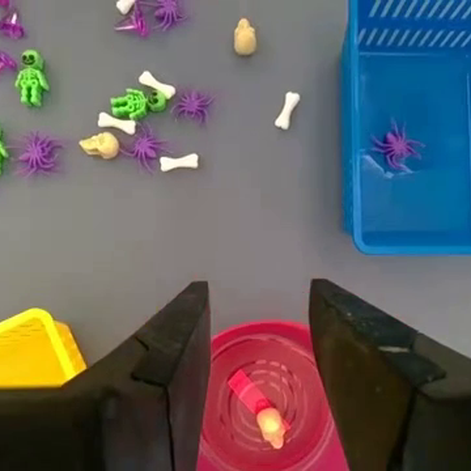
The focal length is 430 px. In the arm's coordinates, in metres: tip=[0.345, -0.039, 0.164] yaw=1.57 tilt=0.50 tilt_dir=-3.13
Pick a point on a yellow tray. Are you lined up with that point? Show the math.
Yellow tray: at (22, 353)
Going straight down, the gripper lands at: (234, 299)
Gap right in the picture ≈ -0.134 m
Gap up in the picture ≈ -0.035 m
Picture right, in the arm's axes = (cos(yaw), sin(yaw)) = (cos(1.57), sin(1.57)) = (0.001, 1.000)
Picture up, in the arm's axes = (-sin(yaw), cos(yaw)) = (-1.000, 0.001)
Move = gap right * picture right + gap up * picture up = -0.134 * (0.001, 1.000) + (-0.035) * (-1.000, 0.001) = (0.035, -0.134) m
Goal = tip + move = (0.345, -0.039) + (0.035, -0.134) = (0.380, -0.173) m
Length of the move = sqrt(0.035^2 + (-0.134)^2) = 0.138 m
Lined up (within 0.02 m)? 0.138 >= 0.02, so no
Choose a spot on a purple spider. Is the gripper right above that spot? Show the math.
Purple spider: at (397, 148)
Going straight down, the gripper lands at: (234, 299)
Gap right in the picture ≈ 0.105 m
Gap up in the picture ≈ 0.098 m
Picture right, in the arm's axes = (cos(yaw), sin(yaw)) = (cos(1.57), sin(1.57)) = (0.001, 1.000)
Picture up, in the arm's axes = (-sin(yaw), cos(yaw)) = (-1.000, 0.001)
Move = gap right * picture right + gap up * picture up = 0.105 * (0.001, 1.000) + 0.098 * (-1.000, 0.001) = (-0.098, 0.105) m
Goal = tip + move = (0.345, -0.039) + (-0.098, 0.105) = (0.247, 0.066) m
Length of the move = sqrt((-0.098)^2 + 0.105^2) = 0.144 m
Lined up (within 0.02 m)? 0.144 >= 0.02, so no
